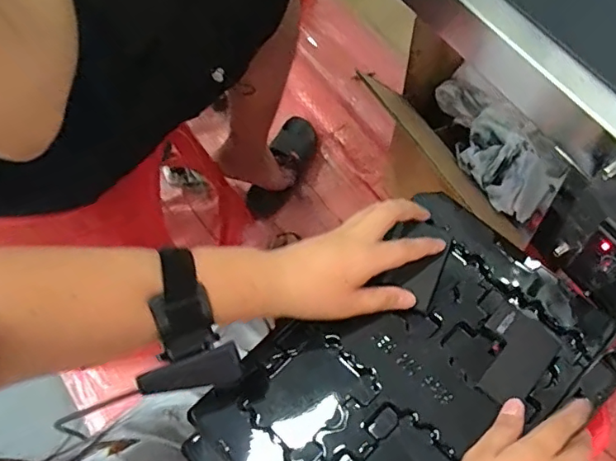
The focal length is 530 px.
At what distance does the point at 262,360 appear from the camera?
1.470 ft

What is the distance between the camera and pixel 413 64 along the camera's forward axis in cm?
90.8

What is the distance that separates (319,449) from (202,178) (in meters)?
0.98

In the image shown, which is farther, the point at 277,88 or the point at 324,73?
the point at 324,73

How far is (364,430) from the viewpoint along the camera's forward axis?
40.2 cm

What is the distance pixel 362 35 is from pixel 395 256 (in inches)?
46.16

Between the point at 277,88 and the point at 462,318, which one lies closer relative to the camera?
the point at 462,318

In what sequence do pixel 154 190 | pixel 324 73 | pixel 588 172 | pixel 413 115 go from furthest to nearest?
pixel 324 73
pixel 413 115
pixel 154 190
pixel 588 172

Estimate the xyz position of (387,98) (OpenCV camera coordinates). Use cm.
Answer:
(12.3, -19.6, 80.2)

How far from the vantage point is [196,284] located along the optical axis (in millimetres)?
374

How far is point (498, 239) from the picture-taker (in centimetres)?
45.8

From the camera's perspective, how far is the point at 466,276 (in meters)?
0.45

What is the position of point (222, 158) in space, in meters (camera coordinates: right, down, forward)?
(-0.156, -0.134, 1.066)

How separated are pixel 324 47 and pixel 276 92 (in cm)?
57.2

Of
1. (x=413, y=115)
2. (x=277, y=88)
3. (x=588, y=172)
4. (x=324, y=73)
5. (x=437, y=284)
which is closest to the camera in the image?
(x=588, y=172)

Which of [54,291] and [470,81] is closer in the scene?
[54,291]

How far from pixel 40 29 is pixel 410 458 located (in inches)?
15.52

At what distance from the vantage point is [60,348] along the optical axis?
338mm

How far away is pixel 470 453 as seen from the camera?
345mm

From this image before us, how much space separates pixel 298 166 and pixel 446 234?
836mm

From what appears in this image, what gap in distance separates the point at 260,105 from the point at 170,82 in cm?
35.2

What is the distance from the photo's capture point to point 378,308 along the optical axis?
0.42 m

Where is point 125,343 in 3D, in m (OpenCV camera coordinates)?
(-0.112, 0.073, 0.352)
